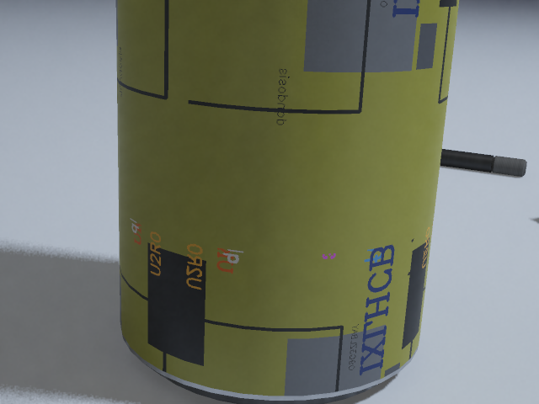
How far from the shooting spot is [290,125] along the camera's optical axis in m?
0.123

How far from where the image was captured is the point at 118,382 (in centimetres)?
14.9

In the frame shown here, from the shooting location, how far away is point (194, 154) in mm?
128

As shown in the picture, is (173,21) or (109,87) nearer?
(173,21)

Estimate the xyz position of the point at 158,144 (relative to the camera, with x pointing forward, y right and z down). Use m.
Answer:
(0.132, -0.019, -0.010)

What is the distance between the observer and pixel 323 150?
125 mm

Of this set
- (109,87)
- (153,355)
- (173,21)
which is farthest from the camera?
(109,87)

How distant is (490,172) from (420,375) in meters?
0.185

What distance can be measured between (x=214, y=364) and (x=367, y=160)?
0.046 m

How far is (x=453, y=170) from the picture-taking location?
326 millimetres

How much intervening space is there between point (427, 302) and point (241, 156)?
3.45 inches

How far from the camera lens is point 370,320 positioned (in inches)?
5.47

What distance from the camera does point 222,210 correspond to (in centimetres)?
12.9

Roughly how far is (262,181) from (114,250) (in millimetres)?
102

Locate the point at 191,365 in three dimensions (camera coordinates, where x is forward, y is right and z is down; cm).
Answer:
(14.0, -1.4, 3.0)

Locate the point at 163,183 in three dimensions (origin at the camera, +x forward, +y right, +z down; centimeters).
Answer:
(13.3, -1.9, -0.3)

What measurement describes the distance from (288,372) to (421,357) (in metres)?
0.041

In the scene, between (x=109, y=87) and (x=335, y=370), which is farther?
(x=109, y=87)

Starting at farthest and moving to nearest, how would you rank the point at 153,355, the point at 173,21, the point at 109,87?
1. the point at 109,87
2. the point at 153,355
3. the point at 173,21

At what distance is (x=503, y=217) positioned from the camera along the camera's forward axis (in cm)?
26.5

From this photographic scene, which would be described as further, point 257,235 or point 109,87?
point 109,87

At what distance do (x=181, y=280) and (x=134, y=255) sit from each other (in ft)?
0.046

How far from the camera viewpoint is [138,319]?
14.8 centimetres
